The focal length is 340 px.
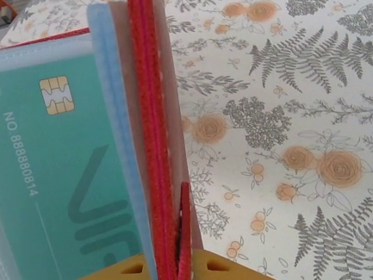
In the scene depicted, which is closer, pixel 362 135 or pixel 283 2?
pixel 362 135

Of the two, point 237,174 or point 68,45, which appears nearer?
point 68,45

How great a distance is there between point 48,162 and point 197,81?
0.358 m

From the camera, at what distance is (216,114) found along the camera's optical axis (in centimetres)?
41.6

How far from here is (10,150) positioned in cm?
10.2

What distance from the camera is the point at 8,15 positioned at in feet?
2.430

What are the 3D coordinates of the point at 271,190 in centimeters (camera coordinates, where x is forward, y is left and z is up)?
(35.1, -8.6, -5.1)

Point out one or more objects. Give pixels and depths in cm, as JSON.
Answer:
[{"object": "red cover", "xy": [154, 86], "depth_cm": 6.0}, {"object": "teal card", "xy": [51, 189], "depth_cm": 10.9}]

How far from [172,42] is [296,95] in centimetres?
20.1

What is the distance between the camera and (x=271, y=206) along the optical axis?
13.51 inches

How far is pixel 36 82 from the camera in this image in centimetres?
10.1

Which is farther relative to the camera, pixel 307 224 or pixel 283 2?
pixel 283 2

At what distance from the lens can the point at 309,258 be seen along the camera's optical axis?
0.310 meters

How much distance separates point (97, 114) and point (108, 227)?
4.0 centimetres

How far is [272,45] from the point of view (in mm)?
443

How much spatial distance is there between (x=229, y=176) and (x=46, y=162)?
0.282m

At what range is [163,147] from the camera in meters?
0.062

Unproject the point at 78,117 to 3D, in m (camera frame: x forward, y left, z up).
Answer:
(0.108, 0.035, 0.007)
